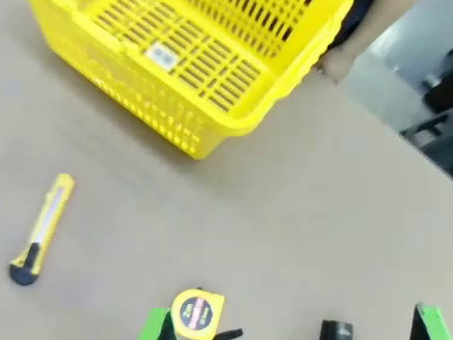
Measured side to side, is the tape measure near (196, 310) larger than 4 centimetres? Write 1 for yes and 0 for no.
1
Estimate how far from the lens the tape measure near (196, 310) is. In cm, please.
48.3 centimetres.
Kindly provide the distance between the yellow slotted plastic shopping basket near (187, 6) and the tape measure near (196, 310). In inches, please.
17.2 inches.
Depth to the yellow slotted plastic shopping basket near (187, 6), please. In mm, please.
609 millimetres.
